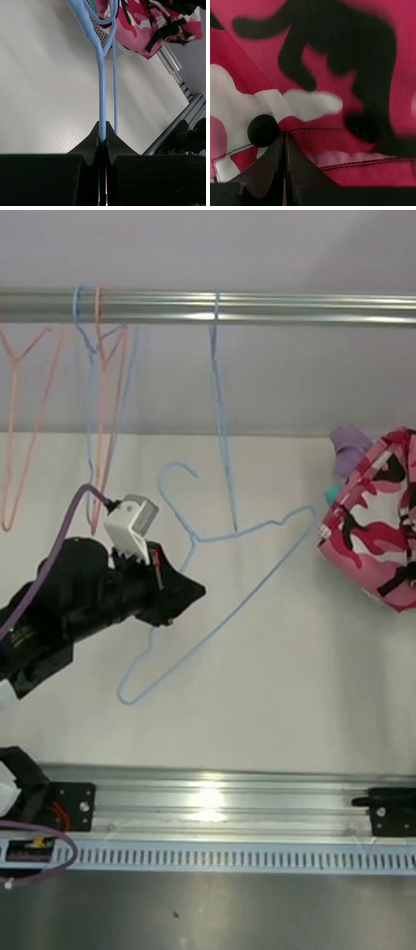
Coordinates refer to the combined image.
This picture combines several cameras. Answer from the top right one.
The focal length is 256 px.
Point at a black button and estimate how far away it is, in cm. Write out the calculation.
Position in the image: (264, 130)
Endpoints: (248, 138), (277, 124)
Size in pixels = √((277 − 248)² + (138 − 124)²) = 32 px
Real size ≈ 1.9 cm
Distance from the camera = focal length × real size ÷ size in pixels = 256 × 1.9 ÷ 32 = 15.2 cm
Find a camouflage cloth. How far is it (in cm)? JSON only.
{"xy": [337, 15], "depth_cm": 13.5}
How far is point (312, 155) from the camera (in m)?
0.145
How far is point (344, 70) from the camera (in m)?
0.141
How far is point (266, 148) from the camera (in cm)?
14.7
